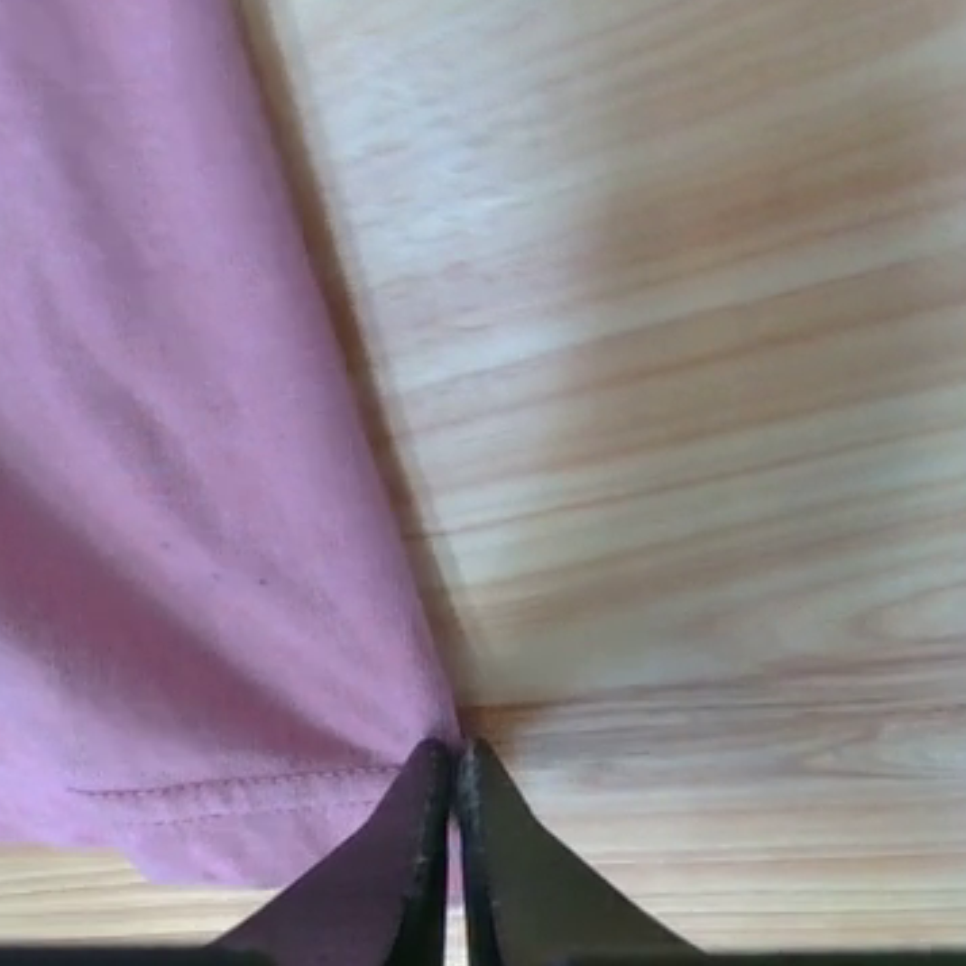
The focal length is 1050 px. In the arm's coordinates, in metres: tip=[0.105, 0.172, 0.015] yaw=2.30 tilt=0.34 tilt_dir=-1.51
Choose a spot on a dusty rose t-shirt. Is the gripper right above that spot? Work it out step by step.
Dusty rose t-shirt: pixel (4, 539)
Spot straight below the gripper: (464, 760)
Offset right in the image ~ -0.067 m
Offset up in the image ~ 0.028 m
Image right, in the arm's axes = (cos(yaw), sin(yaw)) = (cos(2.30), sin(2.30)) = (-0.666, 0.746)
Image up, in the arm's axes = (-sin(yaw), cos(yaw)) = (-0.746, -0.666)
Move = offset right * image right + offset up * image up = -0.067 * (-0.666, 0.746) + 0.028 * (-0.746, -0.666) = (0.024, -0.069) m
New position = tip + move = (0.105, 0.172) + (0.024, -0.069) = (0.129, 0.103) m
Length of the move = sqrt(0.024**2 + (-0.069)**2) = 0.073 m
Lined up (within 0.02 m)? 0.073 >= 0.02, so no
